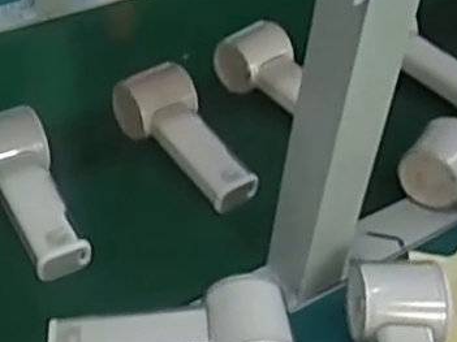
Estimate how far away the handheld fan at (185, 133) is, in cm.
66.9
